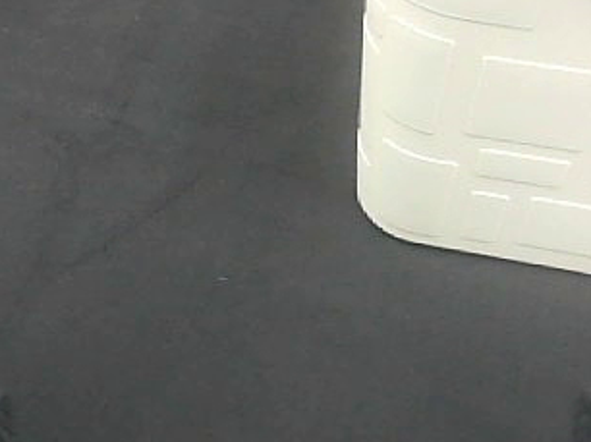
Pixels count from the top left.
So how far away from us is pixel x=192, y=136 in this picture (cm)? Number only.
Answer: 50.8
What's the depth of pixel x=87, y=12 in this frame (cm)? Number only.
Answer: 57.0
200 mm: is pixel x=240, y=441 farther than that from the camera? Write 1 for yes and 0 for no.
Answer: 1
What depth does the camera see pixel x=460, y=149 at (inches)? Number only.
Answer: 15.6
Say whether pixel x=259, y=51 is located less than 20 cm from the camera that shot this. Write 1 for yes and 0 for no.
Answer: 0
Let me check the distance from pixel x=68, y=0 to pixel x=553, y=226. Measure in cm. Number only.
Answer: 32.0
